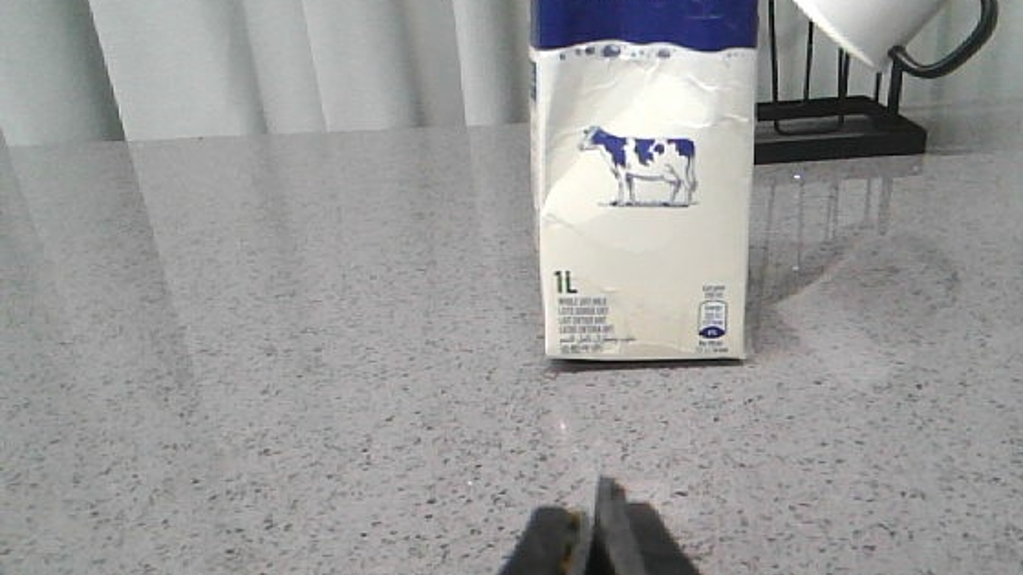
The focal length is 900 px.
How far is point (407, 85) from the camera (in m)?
0.748
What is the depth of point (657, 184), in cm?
29.8
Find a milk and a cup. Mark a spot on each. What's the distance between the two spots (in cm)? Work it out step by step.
Milk: at (645, 44), depth ≈ 28.2 cm
Cup: at (872, 4), depth ≈ 51.5 cm
Gap across the image ≈ 17.7 cm
Depth gap = 51.5 − 28.2 = 23.3 cm
Distance = √(gap across the image² + depth gap²) = √(17.7² + 23.3²) = 29.3 cm
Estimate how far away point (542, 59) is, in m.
0.284
